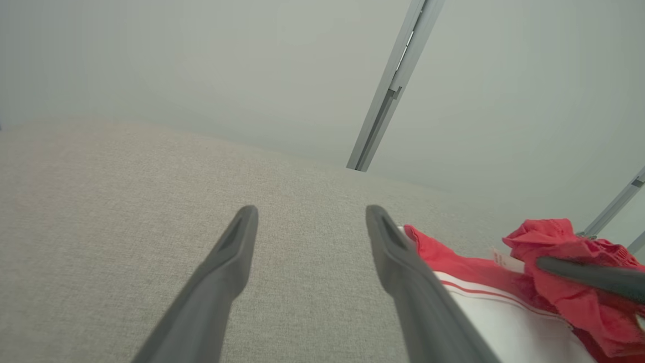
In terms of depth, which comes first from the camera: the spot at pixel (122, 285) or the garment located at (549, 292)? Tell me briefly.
It's the spot at pixel (122, 285).
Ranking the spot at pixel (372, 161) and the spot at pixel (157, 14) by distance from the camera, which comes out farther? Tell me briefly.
The spot at pixel (372, 161), it's more distant.
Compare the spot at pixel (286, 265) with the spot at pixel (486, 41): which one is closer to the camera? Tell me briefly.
Closer: the spot at pixel (286, 265)
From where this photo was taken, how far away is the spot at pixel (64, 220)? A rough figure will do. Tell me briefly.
I'd estimate 21 centimeters.
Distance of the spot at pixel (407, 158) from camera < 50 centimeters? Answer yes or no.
no
